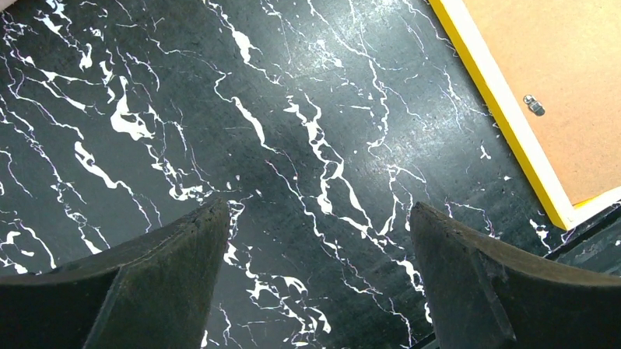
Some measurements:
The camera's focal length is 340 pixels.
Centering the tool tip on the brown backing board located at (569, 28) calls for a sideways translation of 0.219 metres right.
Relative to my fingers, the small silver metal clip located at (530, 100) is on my right.
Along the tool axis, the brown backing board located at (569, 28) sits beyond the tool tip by 0.199 metres.
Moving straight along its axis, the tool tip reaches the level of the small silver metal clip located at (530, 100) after 0.157 metres.
